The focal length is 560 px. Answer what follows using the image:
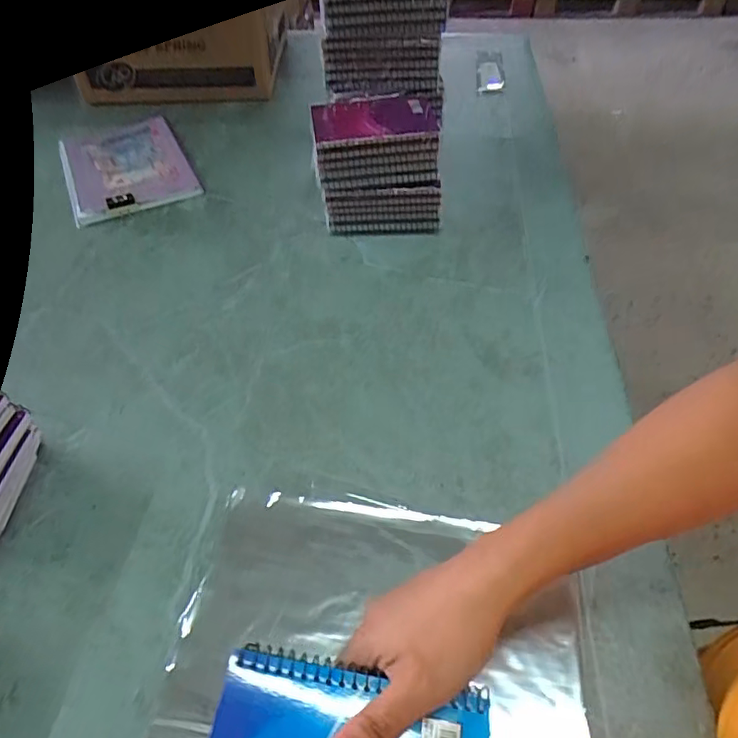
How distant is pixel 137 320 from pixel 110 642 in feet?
1.042

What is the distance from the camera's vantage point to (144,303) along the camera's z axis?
588 mm

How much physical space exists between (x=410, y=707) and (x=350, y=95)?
0.627 m

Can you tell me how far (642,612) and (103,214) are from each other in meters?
0.708

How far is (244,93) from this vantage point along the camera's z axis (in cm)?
90.8

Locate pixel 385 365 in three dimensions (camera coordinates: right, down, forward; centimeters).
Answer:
(1.5, -0.3, 51.3)

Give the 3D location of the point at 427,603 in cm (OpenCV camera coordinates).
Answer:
(2.9, 11.9, 28.2)

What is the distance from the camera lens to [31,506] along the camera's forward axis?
43.6 centimetres

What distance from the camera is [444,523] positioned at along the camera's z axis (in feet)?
1.315

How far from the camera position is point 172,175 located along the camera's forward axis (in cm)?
75.2

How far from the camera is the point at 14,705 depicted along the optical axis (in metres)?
0.343

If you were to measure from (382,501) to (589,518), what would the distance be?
0.556ft

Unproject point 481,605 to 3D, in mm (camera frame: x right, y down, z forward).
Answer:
(55, 114, 269)

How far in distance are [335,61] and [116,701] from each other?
0.635 metres

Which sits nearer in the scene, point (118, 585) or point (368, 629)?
point (368, 629)

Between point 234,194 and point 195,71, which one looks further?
point 195,71

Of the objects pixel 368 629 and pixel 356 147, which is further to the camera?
pixel 356 147

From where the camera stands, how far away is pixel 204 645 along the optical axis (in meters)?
0.362

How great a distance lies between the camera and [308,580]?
1.278 ft

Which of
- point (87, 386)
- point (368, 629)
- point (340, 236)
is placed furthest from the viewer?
point (340, 236)

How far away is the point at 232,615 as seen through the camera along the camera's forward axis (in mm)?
375

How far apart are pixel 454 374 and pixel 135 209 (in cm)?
47.8

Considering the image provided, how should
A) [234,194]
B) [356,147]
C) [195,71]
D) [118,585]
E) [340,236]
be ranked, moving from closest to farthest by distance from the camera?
[118,585] < [356,147] < [340,236] < [234,194] < [195,71]
